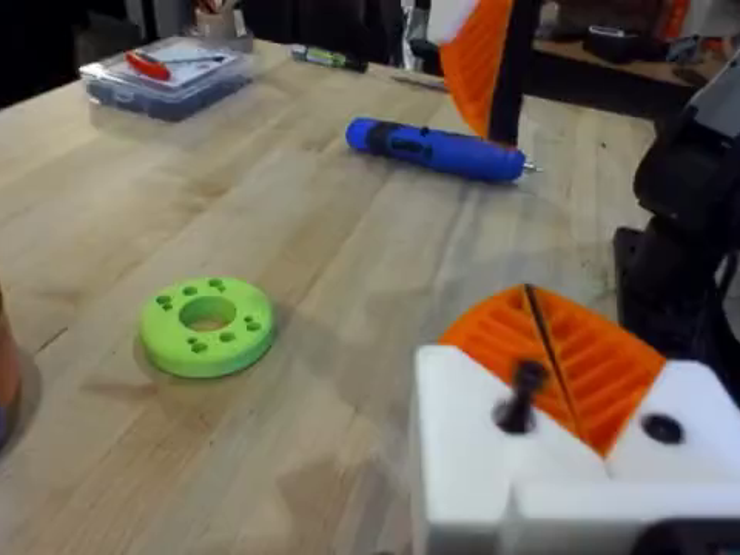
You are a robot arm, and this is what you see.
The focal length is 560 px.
- direct distance the spot at (660,26)–the blue screwdriver at (432,150) (cm): 174.3
- direct distance the spot at (440,156)–the spot at (196,36) (cm): 50.4
- direct distance the spot at (349,344)–the spot at (393,114) (cm): 46.1
- direct distance the spot at (284,430)–the spot at (598,30) (cm): 200.2
- closer to viewer the spot at (598,30) vs the blue screwdriver at (432,150): blue screwdriver at (432,150)
- the spot at (660,26) z-depth (cm): 190.5
